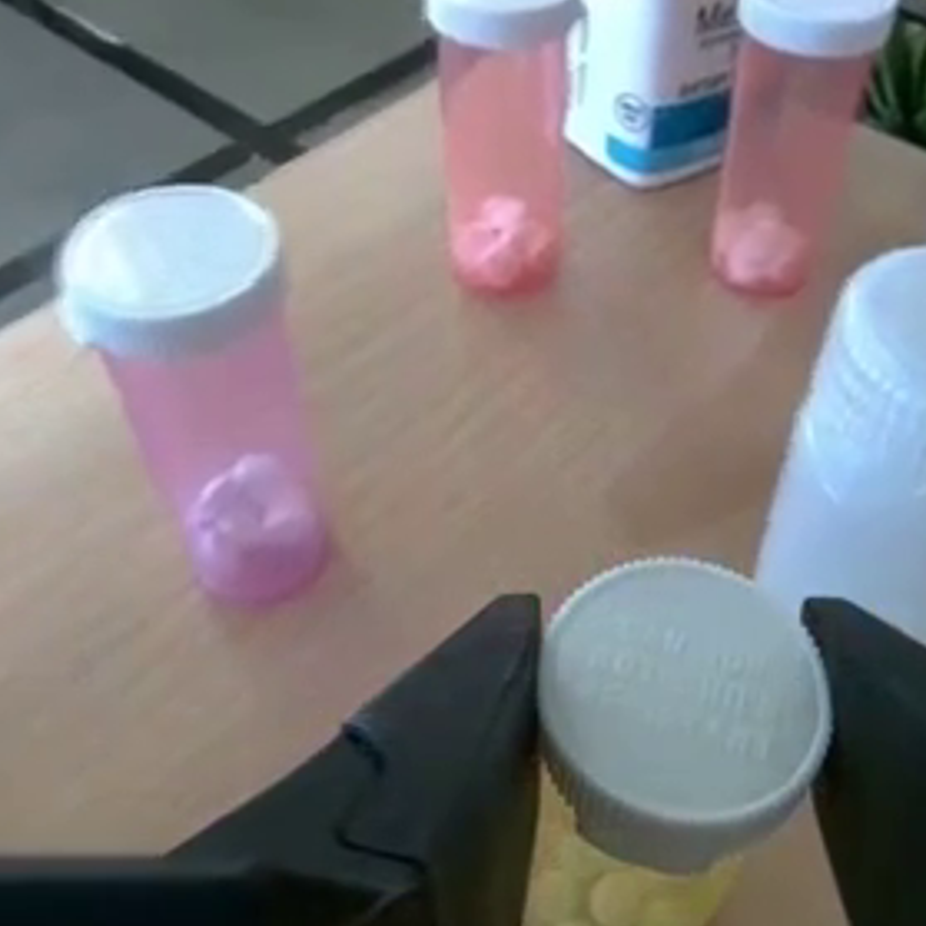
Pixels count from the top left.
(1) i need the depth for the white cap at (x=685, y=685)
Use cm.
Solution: 9.7
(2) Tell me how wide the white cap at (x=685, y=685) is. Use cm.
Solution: 2.7
